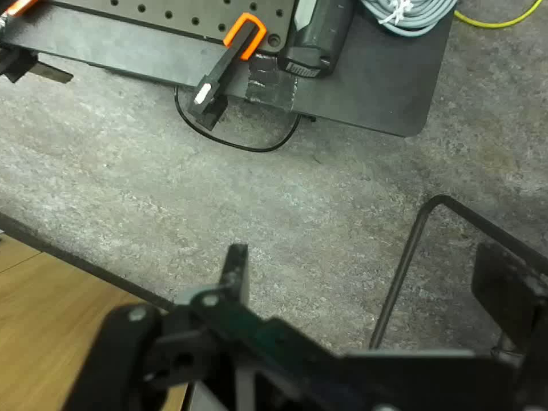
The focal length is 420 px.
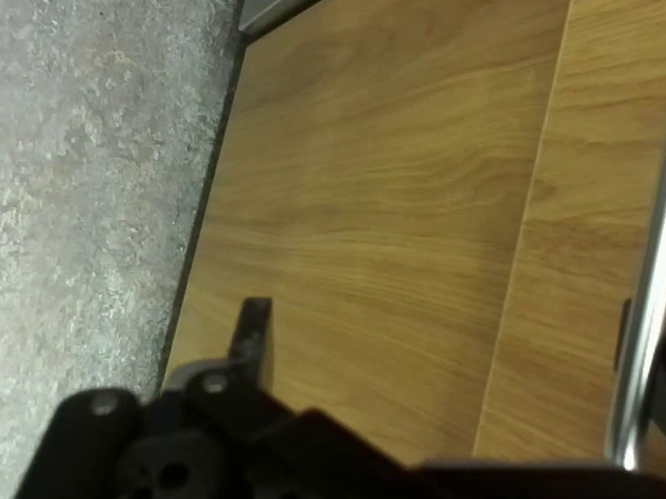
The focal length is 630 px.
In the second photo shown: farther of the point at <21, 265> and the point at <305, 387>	the point at <21, 265>
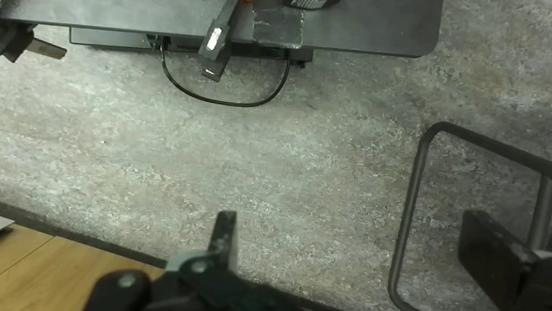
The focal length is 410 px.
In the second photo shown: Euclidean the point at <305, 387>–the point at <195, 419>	35.3 cm
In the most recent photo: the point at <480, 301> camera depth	130.3 cm
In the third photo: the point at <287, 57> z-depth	112.4 cm
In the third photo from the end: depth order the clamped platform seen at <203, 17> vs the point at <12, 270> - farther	the point at <12, 270>
